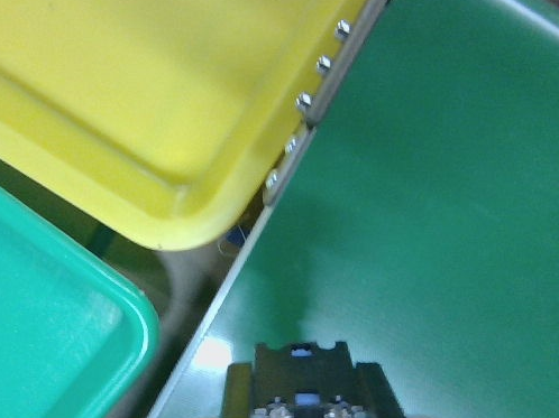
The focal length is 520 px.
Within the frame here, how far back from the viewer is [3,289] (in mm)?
263

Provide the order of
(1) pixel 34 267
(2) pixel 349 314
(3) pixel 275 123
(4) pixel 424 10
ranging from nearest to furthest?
(4) pixel 424 10, (2) pixel 349 314, (3) pixel 275 123, (1) pixel 34 267

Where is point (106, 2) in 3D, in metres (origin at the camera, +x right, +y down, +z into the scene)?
(-0.080, -0.095, 0.238)

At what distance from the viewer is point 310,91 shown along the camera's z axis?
195 millimetres

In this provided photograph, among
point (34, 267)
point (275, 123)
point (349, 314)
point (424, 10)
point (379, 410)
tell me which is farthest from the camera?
point (34, 267)

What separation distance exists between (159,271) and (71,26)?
0.126 m

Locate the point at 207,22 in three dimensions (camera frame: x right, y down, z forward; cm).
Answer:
(-3.4, -8.7, 24.3)

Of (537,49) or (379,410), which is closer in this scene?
(379,410)

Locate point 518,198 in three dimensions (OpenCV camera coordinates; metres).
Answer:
(0.088, -0.004, 0.195)

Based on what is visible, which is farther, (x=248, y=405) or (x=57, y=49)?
(x=57, y=49)

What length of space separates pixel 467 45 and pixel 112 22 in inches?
6.17

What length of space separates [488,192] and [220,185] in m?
0.110

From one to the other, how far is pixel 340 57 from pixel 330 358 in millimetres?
101

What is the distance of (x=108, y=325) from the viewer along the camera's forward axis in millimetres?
269

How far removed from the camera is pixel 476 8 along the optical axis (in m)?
0.182

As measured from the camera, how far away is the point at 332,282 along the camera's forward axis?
0.200 metres

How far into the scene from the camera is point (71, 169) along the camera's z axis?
8.89 inches

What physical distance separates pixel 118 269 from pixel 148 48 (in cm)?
11.1

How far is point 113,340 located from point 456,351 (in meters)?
0.166

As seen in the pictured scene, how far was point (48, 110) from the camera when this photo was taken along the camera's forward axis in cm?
24.5

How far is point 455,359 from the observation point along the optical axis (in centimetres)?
20.7

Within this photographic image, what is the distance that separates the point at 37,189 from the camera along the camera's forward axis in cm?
25.6

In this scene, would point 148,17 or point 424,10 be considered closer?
point 424,10
